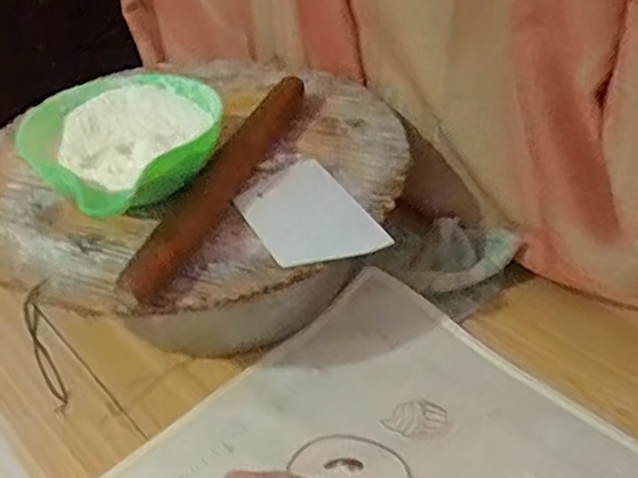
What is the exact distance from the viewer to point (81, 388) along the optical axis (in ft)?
1.829

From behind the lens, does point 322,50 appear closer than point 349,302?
No

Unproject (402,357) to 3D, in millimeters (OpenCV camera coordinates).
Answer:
(67, 95, 560)

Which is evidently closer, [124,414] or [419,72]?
[124,414]

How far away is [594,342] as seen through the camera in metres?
0.573

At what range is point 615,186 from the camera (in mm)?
476

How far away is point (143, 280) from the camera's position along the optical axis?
1.411 ft

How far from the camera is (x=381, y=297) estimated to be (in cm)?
59.9

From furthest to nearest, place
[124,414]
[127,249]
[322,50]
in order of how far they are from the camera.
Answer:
[322,50] > [124,414] > [127,249]

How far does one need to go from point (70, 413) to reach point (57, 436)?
20 mm

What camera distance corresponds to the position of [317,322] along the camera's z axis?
1.936 ft

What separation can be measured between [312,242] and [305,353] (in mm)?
123

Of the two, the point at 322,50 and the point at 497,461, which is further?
the point at 322,50

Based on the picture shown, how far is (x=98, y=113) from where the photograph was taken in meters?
0.556

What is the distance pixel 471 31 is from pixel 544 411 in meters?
0.294

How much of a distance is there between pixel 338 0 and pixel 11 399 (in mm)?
444

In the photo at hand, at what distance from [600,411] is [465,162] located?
235 mm

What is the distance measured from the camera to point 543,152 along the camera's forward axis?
51.6 centimetres

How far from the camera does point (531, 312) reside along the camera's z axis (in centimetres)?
59.9

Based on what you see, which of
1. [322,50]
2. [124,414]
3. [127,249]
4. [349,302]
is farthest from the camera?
[322,50]

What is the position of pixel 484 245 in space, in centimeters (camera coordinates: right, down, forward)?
(15.0, 0.5, 63.3)

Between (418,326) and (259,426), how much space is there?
0.502 feet

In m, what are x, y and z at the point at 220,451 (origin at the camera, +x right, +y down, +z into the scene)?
(-0.071, 0.153, 0.507)
